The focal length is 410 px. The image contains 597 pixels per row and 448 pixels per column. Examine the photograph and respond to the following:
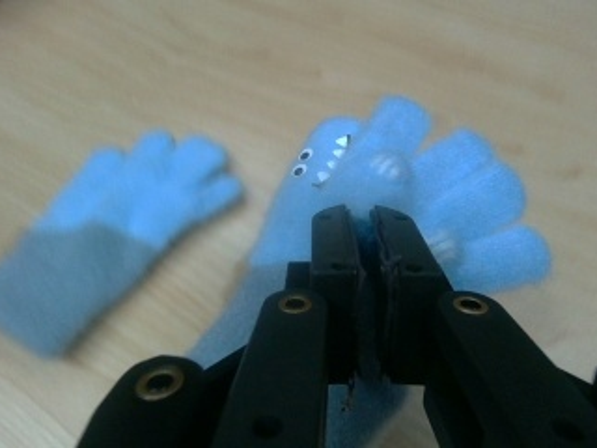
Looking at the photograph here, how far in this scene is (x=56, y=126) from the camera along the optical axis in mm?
252

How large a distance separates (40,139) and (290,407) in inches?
10.16

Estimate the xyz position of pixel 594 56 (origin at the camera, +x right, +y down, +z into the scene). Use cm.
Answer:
(20.7, -11.7, 27.2)

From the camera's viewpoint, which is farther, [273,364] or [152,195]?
[152,195]

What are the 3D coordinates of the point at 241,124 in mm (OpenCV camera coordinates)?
(-34, -61, 248)

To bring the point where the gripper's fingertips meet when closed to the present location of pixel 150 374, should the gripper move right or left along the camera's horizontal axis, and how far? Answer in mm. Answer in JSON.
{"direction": "left", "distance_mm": 35}

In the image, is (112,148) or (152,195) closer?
(152,195)

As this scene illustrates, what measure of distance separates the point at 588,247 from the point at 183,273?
0.20 metres

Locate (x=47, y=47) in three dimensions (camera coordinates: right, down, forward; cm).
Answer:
(-17.6, -12.4, 29.1)

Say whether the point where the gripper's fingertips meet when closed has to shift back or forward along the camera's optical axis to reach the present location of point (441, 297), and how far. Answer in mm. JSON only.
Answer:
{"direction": "back", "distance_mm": 41}

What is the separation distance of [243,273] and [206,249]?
0.02 metres

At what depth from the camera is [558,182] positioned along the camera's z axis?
0.716 feet

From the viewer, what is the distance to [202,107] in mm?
256

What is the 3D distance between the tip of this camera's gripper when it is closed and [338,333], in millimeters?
38

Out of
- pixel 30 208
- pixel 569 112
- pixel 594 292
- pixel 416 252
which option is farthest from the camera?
pixel 569 112

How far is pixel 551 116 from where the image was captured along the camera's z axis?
0.24 m

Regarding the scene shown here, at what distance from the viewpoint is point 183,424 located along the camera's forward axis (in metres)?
0.05

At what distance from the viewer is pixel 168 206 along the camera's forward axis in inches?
8.00

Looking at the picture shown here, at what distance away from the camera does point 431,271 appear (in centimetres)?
7.5

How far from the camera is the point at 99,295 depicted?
0.18 meters

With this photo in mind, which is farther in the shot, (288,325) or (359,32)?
(359,32)

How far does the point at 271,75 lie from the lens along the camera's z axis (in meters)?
0.27

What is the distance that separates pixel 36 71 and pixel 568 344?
0.35 metres

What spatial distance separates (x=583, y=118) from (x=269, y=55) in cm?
20.7

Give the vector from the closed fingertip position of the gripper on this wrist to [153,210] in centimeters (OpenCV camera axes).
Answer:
(-8.5, -1.3, 9.0)

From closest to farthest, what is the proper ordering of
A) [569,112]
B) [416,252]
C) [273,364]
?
[273,364], [416,252], [569,112]

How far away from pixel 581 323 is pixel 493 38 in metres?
0.21
